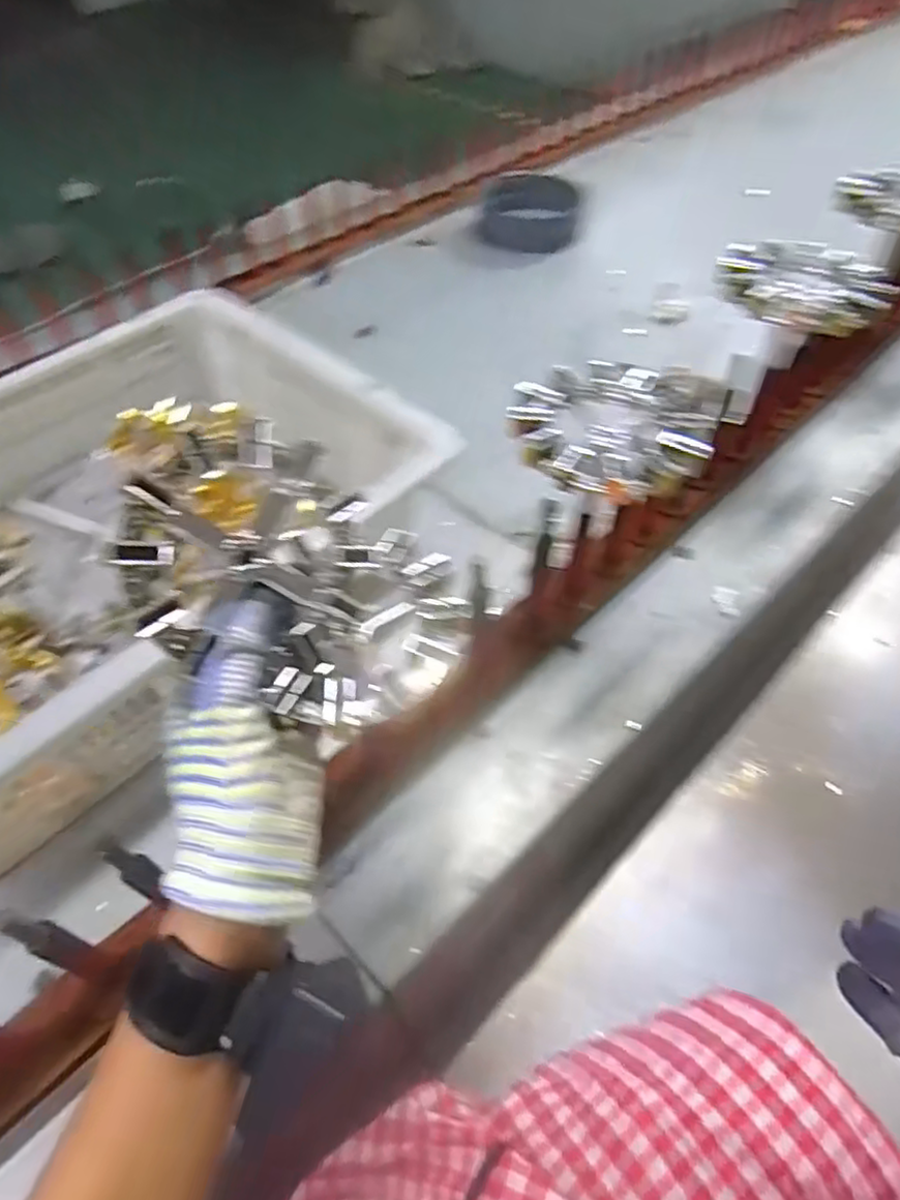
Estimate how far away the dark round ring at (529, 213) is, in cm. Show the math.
Edge pixels: (479, 213), (581, 213)
Actual span ≈ 15.1 cm
Span in pixels = 581 - 479 = 102 px
Focal length ≈ 710 px
Depth = focal length * actual span / span in pixels = 710 * 15.1 / 102 = 105.1 cm
